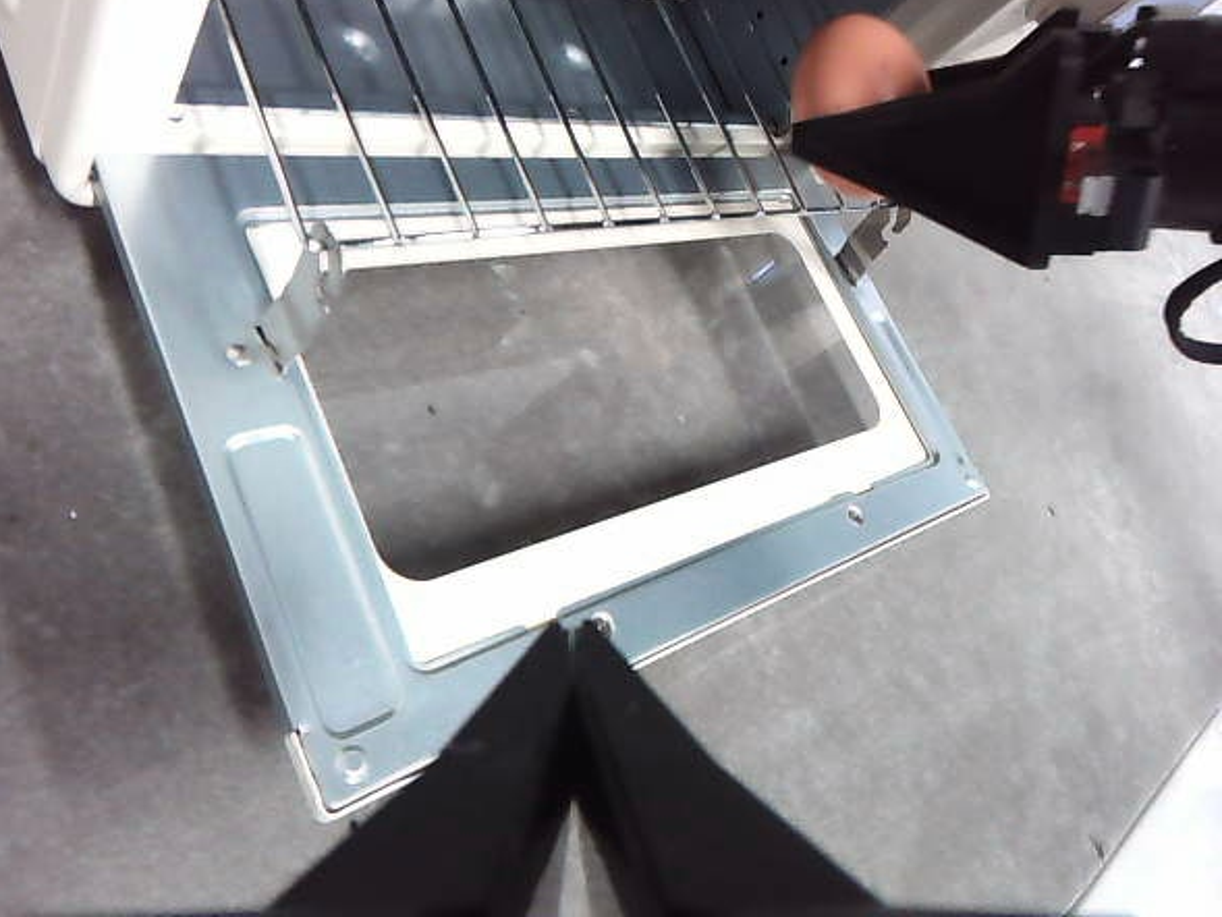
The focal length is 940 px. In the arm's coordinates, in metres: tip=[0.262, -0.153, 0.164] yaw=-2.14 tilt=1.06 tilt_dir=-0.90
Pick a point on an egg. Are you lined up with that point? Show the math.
Egg: pixel (853, 69)
Going straight down, the gripper lands at: (322, 820)
Error right in the image ≈ 0.117 m
Error up in the image ≈ 0.233 m
Image right, in the arm's axes = (cos(yaw), sin(yaw)) = (cos(-2.14), sin(-2.14)) = (-0.539, -0.842)
Image up, in the arm's axes = (-sin(yaw), cos(yaw)) = (0.842, -0.539)
Move = error right × image right + error up × image up = 0.117 × (-0.539, -0.842) + 0.233 × (0.842, -0.539) = (0.133, -0.224) m
Target = tip + move = (0.262, -0.153) + (0.133, -0.224) = (0.395, -0.377) m
Length of the move = √(0.133² + (-0.224)²) = 0.261 m
Lined up (within 0.02 m)? 0.261 ≥ 0.02, so no
